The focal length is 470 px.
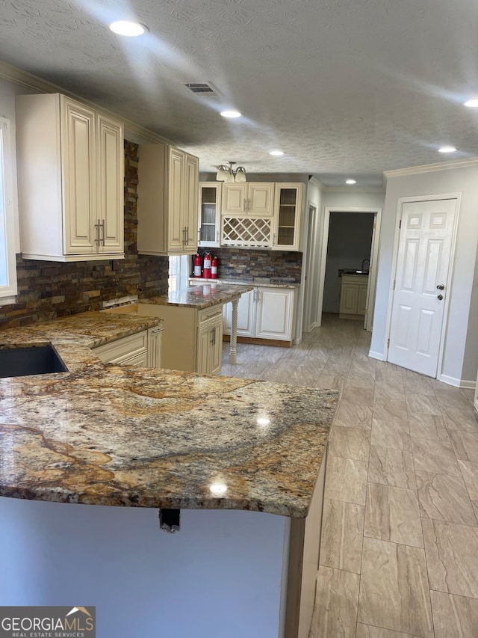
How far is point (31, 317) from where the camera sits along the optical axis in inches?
119

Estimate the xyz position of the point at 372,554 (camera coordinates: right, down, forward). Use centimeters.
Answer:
(66, 117, 233)

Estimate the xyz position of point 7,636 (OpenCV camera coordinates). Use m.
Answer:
(-0.70, 0.96, 1.43)

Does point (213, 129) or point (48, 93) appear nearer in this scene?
point (48, 93)

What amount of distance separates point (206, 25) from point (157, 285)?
117 inches

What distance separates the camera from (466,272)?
195 inches

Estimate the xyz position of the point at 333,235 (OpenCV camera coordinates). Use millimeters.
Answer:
(1985, -1758, 9883)

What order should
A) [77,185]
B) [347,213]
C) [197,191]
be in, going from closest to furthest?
[77,185] → [197,191] → [347,213]

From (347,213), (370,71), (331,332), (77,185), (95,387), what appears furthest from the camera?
(347,213)

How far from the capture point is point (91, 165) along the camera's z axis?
9.93ft

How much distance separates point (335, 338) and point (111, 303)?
4362mm

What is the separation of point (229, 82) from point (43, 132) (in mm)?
1121

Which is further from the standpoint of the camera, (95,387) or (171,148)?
(171,148)

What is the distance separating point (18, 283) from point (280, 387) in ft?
6.07

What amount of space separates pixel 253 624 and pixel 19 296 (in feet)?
7.74

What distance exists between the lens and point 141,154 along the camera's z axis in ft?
13.5

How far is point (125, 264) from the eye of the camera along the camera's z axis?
411 cm

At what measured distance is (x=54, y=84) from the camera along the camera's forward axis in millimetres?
2955

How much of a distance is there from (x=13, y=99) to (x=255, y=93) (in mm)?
1435

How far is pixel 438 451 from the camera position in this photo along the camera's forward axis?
3492 millimetres

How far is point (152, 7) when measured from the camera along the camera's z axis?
6.15 feet

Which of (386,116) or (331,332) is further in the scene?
(331,332)

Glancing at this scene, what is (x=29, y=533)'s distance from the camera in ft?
4.60
